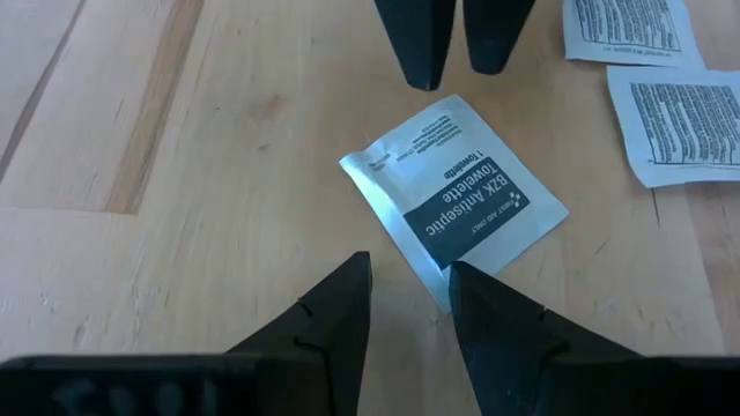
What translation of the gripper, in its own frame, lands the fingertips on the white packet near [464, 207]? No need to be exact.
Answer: 18 millimetres right; 17 millimetres up; 14 millimetres forward
